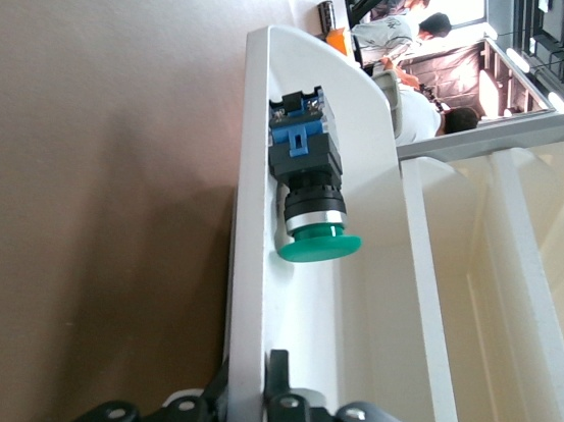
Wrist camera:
Prompt: Does pixel [209, 355] appear closer to the camera than pixel [244, 298] in this picture? Reply YES or NO.
Response: NO.

Prompt: Distance of pixel [165, 199] from the lens?
Response: 257 mm.

Prompt: For this image, determine the depth of pixel [344, 313].
Response: 290 mm.

Prompt: Let me know the depth of pixel [117, 170].
Response: 218 mm.

Prompt: Pixel [56, 196] and pixel [21, 356]: which one is nearer to the camera?
Response: Pixel [21, 356].

Prompt: Roughly how far is pixel [117, 170] from pixel [344, 313] in the actual scene?
Response: 183 mm.

